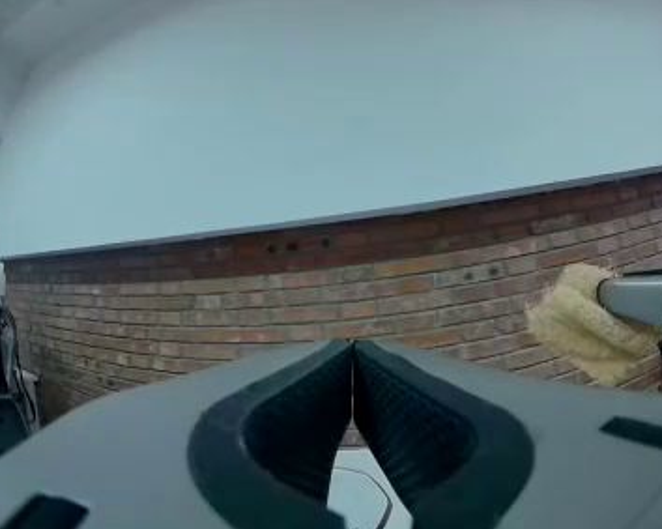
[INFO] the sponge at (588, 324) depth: 16.9cm
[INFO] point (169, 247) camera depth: 105.6cm
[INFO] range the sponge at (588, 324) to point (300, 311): 82.4cm
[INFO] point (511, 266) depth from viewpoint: 81.5cm
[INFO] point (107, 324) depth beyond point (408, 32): 28.8cm
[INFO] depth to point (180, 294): 102.5cm
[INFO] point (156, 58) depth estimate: 102.5cm
